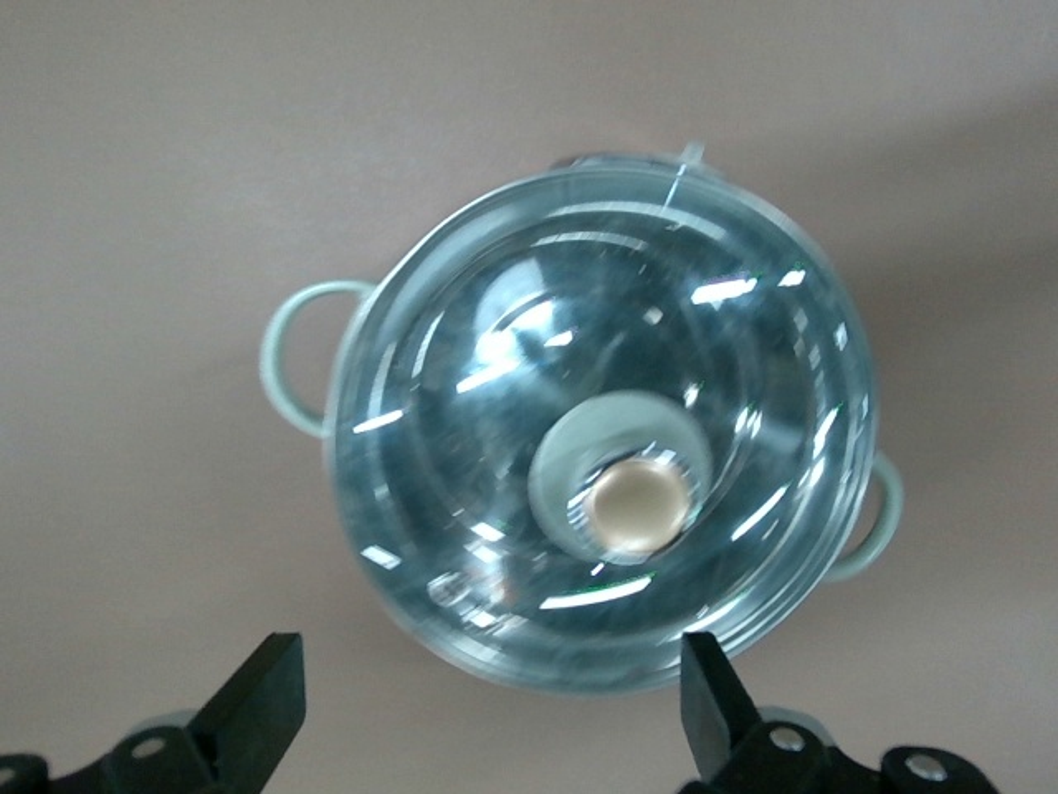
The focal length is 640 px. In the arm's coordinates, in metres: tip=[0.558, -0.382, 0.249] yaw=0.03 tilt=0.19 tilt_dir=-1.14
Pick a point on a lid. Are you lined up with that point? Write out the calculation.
Lid: pixel (600, 414)
Where the gripper would land: (488, 437)
Offset right in the picture ~ 0.044 m
Offset up in the picture ~ 0.034 m
Picture right, in the arm's axes = (cos(yaw), sin(yaw)) = (cos(0.03), sin(0.03)) = (1.000, 0.030)
Picture up, in the arm's axes = (-sin(yaw), cos(yaw)) = (-0.030, 1.000)
Move = offset right * picture right + offset up * picture up = 0.044 * (1.000, 0.030) + 0.034 * (-0.030, 1.000) = (0.043, 0.035) m
New position = tip + move = (0.558, -0.382) + (0.043, 0.035) = (0.601, -0.347) m
Distance to move = sqrt(0.043**2 + 0.035**2) = 0.055 m
Lined up (within 0.02 m)? 0.055 >= 0.02, so no
